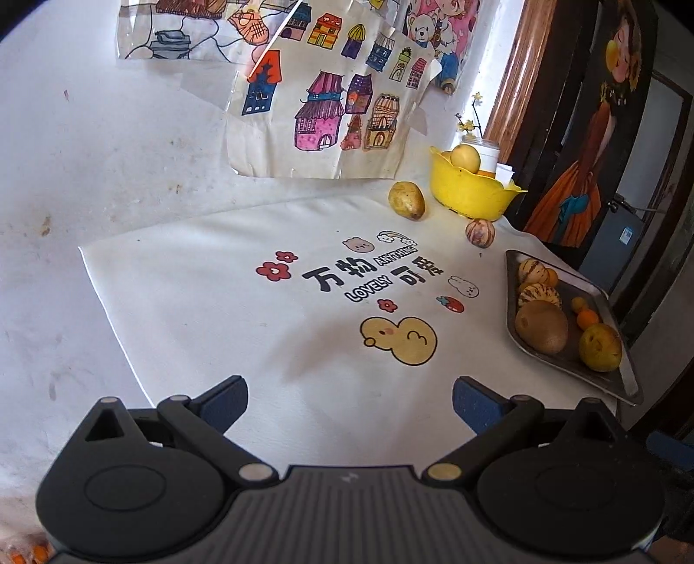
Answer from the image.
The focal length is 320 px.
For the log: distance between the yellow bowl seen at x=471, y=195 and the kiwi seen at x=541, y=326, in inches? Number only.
13.9
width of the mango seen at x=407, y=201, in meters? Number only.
0.058
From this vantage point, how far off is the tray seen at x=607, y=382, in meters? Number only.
0.261
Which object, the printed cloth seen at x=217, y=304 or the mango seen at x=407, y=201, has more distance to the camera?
mango
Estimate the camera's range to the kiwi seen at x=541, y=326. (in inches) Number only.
10.4
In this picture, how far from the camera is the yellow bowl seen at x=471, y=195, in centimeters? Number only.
54.1
